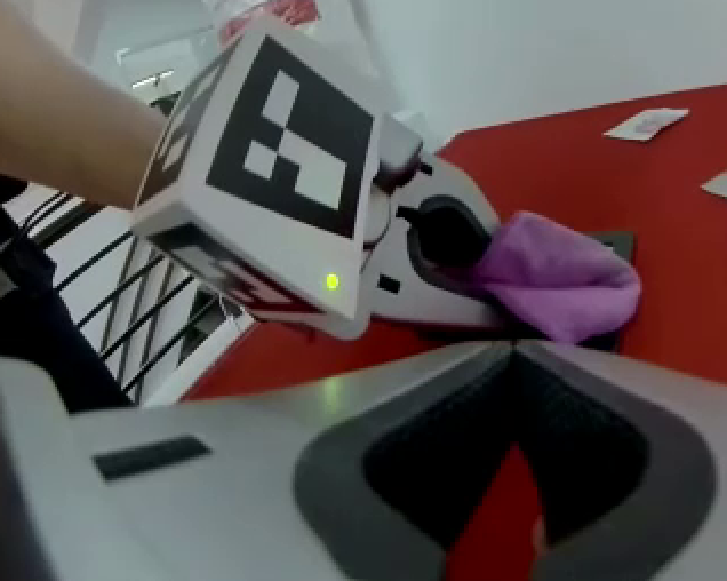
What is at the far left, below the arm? It is a railing with dark metal bars.
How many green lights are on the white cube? Just one.
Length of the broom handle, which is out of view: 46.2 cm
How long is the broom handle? 46.2 cm
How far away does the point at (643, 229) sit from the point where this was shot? about 21.6 centimeters
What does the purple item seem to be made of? It seems to be made of soft fabric.
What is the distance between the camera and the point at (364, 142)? about 12.7 centimeters
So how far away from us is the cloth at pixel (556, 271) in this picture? about 17.1 centimeters
